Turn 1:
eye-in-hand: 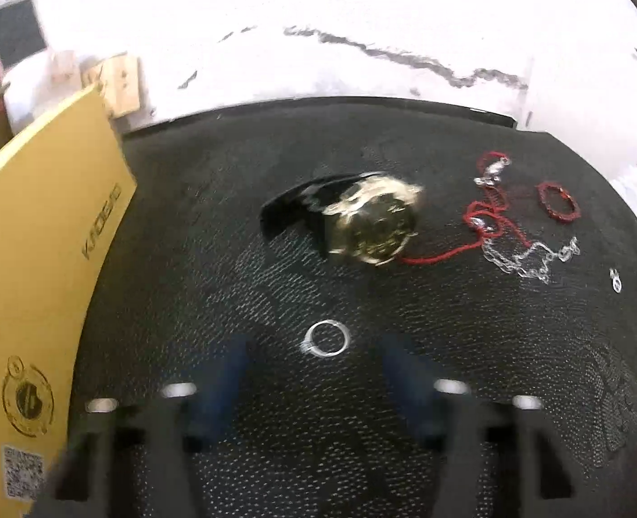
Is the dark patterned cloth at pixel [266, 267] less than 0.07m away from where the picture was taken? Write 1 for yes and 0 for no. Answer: 0
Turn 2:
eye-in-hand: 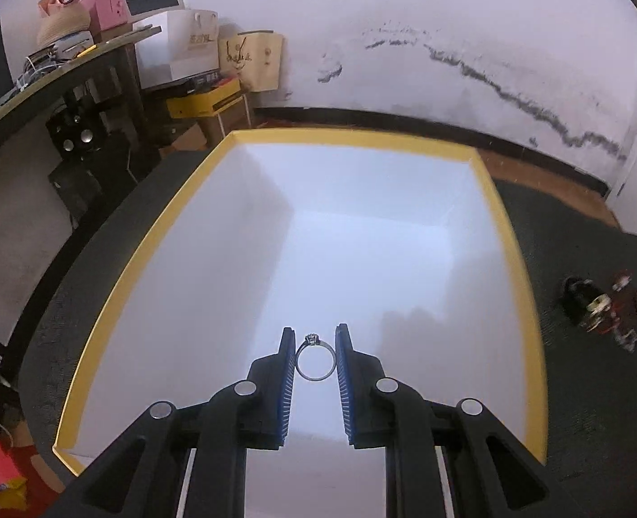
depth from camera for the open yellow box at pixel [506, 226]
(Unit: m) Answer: 0.152
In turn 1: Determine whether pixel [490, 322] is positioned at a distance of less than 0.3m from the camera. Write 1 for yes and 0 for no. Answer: 1
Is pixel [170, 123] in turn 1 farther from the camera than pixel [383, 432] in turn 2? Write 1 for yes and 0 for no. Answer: 1
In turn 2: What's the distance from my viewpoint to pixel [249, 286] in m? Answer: 0.252
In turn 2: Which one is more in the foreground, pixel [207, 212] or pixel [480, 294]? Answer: pixel [480, 294]
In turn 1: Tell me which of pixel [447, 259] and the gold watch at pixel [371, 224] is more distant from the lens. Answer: pixel [447, 259]
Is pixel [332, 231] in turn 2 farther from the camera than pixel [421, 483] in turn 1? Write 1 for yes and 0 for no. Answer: 1
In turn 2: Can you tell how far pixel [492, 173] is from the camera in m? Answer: 1.150
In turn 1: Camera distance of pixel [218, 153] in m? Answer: 0.234
